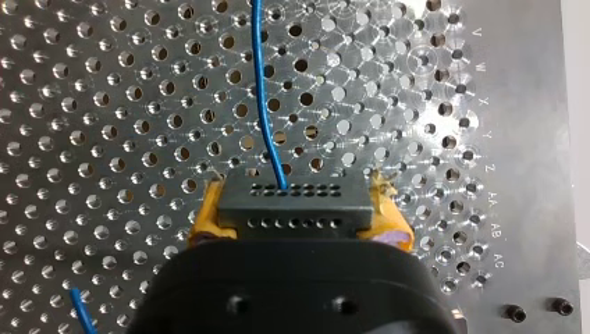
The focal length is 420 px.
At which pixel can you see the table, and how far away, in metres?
(105, 105), 0.254 metres

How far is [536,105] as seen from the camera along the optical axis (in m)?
0.25

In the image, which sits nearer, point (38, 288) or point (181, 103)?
point (181, 103)

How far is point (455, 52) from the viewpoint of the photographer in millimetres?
246

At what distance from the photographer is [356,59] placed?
246 millimetres

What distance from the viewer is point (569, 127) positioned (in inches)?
9.98

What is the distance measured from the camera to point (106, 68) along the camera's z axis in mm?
248

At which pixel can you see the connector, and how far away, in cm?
(292, 208), 11.1 cm

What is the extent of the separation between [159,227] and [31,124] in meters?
0.10

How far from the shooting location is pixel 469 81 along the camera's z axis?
24.8 cm

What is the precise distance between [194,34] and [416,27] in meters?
0.13

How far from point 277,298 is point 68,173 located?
0.758 feet

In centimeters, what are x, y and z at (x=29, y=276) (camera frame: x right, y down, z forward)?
(-17.0, 6.7, 26.9)

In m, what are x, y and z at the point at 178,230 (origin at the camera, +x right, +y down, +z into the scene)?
(-0.073, 0.037, 0.263)

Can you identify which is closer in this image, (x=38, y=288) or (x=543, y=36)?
(x=543, y=36)

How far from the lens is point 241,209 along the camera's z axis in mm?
113

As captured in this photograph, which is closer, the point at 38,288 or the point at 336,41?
the point at 336,41

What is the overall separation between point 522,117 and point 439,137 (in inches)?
1.99

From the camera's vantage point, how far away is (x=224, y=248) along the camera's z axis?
0.08 metres
